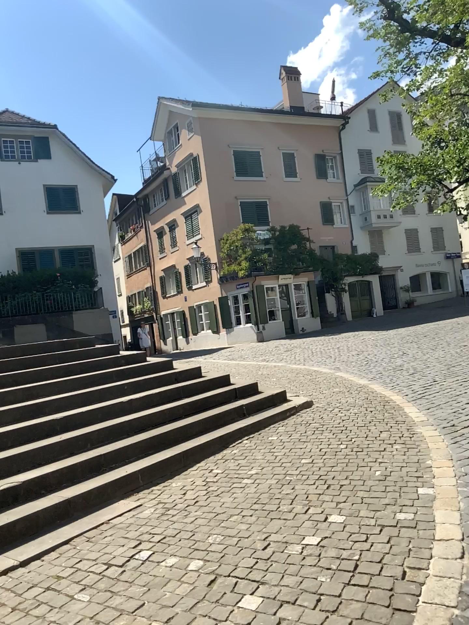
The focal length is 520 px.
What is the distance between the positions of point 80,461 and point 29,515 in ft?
2.72

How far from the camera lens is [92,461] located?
15.0ft

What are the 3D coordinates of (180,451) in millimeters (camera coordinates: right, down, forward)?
(-520, 1342, 4957)

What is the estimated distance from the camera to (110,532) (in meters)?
3.45

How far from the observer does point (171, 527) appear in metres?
3.39

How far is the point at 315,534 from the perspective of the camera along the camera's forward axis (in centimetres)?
305

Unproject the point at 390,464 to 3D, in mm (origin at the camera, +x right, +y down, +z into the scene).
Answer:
(1234, 1217, 4137)

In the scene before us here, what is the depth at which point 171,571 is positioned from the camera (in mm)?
2822

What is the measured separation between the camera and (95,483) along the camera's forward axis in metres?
4.26

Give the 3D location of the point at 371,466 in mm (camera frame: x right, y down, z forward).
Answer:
(1084, 1242, 4156)

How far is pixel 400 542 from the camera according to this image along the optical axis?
9.34 ft

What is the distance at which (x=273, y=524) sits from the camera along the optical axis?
326 centimetres

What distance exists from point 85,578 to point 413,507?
6.52 ft

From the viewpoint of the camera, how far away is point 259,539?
121 inches
